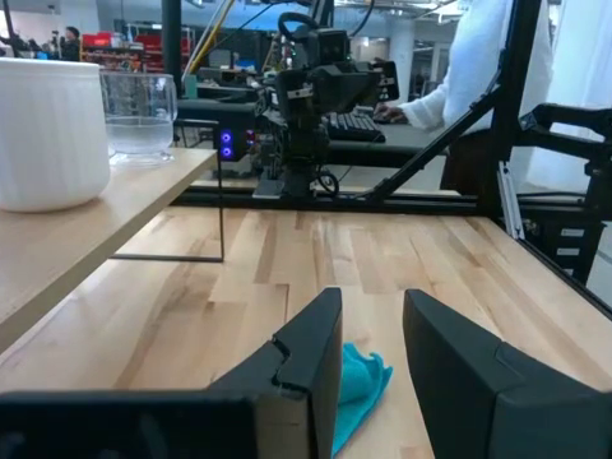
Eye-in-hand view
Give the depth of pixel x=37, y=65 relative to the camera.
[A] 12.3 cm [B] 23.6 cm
B

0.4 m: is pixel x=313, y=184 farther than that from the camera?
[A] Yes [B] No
A

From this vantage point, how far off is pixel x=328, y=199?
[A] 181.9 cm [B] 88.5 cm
B

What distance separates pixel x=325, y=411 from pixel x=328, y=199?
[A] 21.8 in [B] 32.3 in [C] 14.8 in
B

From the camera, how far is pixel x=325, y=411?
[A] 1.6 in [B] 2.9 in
B

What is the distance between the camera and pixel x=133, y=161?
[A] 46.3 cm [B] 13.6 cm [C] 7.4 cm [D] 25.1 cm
A

